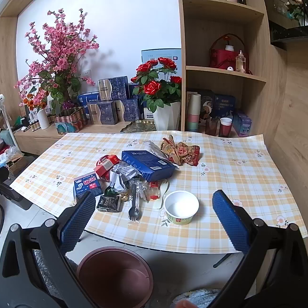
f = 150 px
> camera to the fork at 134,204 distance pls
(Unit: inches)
14.9 inches
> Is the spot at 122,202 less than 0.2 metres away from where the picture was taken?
No
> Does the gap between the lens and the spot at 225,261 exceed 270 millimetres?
Yes
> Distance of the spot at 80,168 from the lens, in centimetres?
55.1 centimetres
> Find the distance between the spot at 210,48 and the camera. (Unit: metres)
0.684 metres
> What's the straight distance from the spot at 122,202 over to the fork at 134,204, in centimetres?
5.2 centimetres
